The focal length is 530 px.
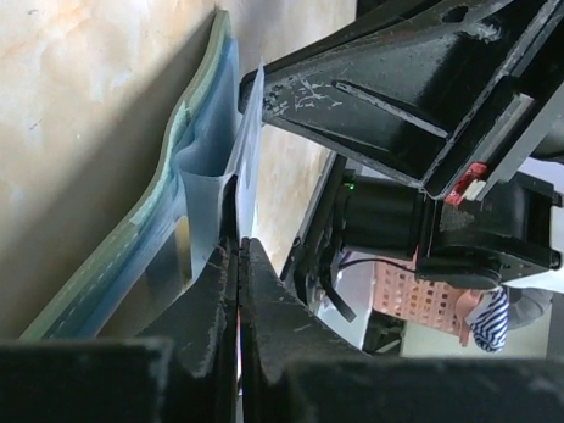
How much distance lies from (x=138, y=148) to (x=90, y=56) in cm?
3.3

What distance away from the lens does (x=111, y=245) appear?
0.382ft

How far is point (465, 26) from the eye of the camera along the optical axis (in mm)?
179

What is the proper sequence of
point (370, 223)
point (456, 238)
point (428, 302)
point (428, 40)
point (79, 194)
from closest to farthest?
point (79, 194) → point (428, 40) → point (456, 238) → point (370, 223) → point (428, 302)

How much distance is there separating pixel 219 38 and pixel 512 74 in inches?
4.12

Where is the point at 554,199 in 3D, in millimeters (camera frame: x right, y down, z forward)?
(191, -9, 385)

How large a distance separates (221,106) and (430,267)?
266mm

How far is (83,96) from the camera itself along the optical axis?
0.383ft

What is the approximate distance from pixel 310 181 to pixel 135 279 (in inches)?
9.52

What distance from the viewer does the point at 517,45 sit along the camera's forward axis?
184 millimetres

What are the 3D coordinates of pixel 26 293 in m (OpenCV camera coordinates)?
(-0.056, 0.018, 0.111)

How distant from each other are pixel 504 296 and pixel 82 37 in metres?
0.864

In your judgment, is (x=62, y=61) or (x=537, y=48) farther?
(x=537, y=48)

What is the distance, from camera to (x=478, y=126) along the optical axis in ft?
0.647

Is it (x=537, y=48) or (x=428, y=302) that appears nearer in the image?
(x=537, y=48)

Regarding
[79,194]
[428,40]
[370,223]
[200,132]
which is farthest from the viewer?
[370,223]

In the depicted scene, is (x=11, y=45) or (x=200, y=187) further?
(x=200, y=187)

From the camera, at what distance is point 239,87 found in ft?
0.631

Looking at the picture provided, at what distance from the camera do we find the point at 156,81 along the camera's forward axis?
0.483 ft

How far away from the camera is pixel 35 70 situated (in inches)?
3.98

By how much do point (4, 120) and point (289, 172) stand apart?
0.715ft

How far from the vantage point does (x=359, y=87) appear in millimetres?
196

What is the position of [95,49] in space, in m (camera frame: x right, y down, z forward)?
(-0.044, -0.038, 0.118)
